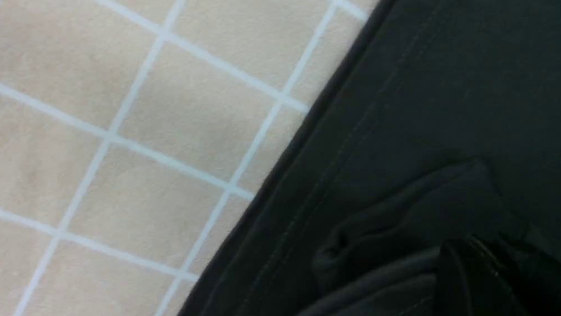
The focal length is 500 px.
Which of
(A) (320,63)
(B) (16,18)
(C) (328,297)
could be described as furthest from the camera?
(A) (320,63)

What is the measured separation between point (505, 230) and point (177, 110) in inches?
6.61

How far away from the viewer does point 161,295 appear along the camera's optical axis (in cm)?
20.5

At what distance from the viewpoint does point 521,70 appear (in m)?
0.219

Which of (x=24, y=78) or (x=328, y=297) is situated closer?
(x=328, y=297)

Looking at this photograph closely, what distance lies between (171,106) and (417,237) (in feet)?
0.410

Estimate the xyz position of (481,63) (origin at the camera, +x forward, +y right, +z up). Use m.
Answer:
(0.212, 0.084, 0.040)

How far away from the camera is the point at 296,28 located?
18.5 cm

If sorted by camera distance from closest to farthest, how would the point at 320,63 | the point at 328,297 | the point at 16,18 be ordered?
the point at 328,297, the point at 16,18, the point at 320,63

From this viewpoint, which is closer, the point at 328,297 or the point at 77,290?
the point at 328,297

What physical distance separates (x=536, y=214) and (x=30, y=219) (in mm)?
225

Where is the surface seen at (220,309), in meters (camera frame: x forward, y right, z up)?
(0.210, -0.026, -0.062)

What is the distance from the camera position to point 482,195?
0.234 meters

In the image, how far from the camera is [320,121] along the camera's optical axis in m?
0.199

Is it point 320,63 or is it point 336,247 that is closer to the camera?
point 336,247

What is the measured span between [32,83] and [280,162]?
3.59 inches

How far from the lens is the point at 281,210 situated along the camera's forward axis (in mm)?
205

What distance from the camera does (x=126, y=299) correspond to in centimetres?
20.0

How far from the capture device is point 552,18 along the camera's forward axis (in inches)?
8.44

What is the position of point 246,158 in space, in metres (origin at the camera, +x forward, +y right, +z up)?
(0.197, -0.014, 0.000)

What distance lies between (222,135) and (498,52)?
4.79 inches

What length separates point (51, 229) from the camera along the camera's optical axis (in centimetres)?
18.3

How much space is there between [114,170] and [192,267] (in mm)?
52
